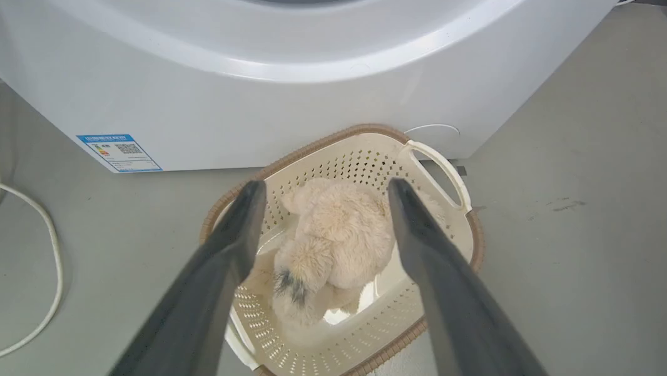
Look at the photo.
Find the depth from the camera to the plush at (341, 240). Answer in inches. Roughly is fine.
12
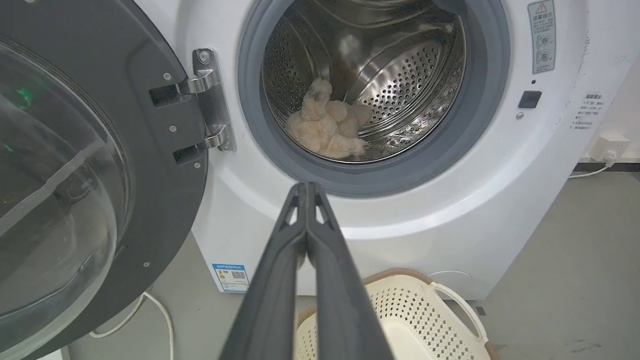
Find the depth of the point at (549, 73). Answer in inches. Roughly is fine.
12
